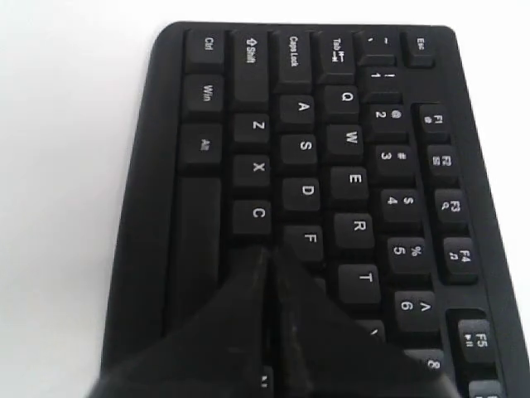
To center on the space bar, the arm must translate left.
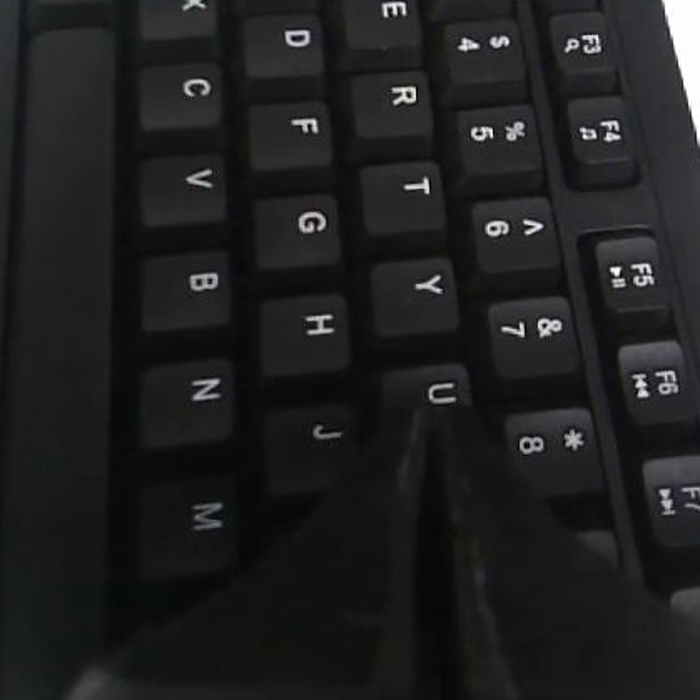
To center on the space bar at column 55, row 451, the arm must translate left.
